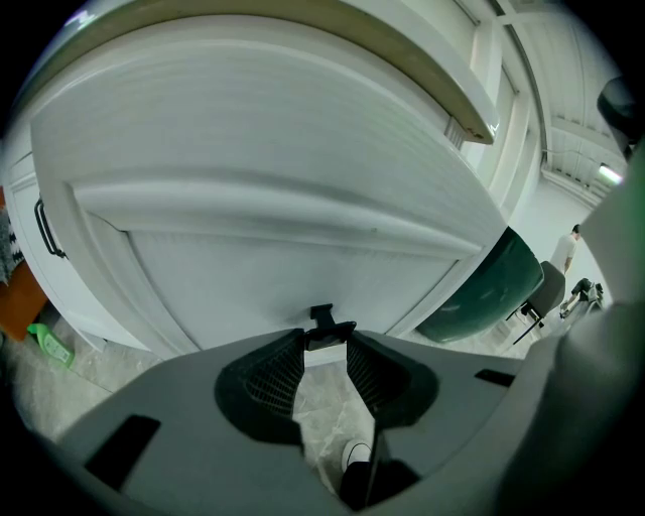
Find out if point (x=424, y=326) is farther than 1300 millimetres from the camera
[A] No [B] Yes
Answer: A
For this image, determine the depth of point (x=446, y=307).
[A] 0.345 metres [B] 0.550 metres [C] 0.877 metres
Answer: B
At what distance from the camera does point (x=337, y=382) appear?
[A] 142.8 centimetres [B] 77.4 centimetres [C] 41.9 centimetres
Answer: C
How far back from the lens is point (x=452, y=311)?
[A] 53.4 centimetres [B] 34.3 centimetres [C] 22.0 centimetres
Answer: A
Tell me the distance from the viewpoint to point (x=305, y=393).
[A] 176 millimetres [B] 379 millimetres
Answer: B
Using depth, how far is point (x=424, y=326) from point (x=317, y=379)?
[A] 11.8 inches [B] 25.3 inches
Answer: B
